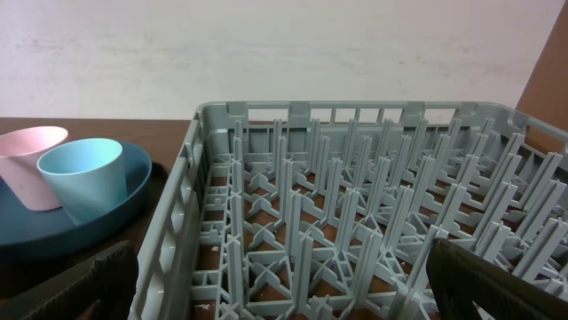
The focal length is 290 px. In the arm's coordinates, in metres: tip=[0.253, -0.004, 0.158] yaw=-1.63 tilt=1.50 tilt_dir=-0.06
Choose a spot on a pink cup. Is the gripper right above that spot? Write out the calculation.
Pink cup: at (27, 142)
Where the gripper would land: below the picture
Gap right in the picture ~ -0.305 m
Gap up in the picture ~ 0.239 m
Picture right, in the arm's axes = (cos(yaw), sin(yaw)) = (cos(-1.63), sin(-1.63)) = (-0.059, -0.998)
Picture up, in the arm's axes = (-sin(yaw), cos(yaw)) = (0.998, -0.059)
Move = gap right * picture right + gap up * picture up = -0.305 * (-0.059, -0.998) + 0.239 * (0.998, -0.059) = (0.257, 0.290) m
Goal = tip + move = (0.253, -0.004) + (0.257, 0.290) = (0.510, 0.286) m
Length of the move = sqrt(0.257**2 + 0.290**2) = 0.387 m
Lined up (within 0.02 m)? 0.387 >= 0.02, so no
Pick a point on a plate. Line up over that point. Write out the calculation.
Plate: at (34, 230)
Where the gripper would land: below the picture
Gap right in the picture ~ -0.275 m
Gap up in the picture ~ 0.171 m
Picture right, in the arm's axes = (cos(yaw), sin(yaw)) = (cos(-1.63), sin(-1.63)) = (-0.059, -0.998)
Picture up, in the arm's axes = (-sin(yaw), cos(yaw)) = (0.998, -0.059)
Move = gap right * picture right + gap up * picture up = -0.275 * (-0.059, -0.998) + 0.171 * (0.998, -0.059) = (0.187, 0.264) m
Goal = tip + move = (0.253, -0.004) + (0.187, 0.264) = (0.440, 0.260) m
Length of the move = sqrt(0.187**2 + 0.264**2) = 0.324 m
Lined up already (within 0.02 m)? 0.324 >= 0.02, so no
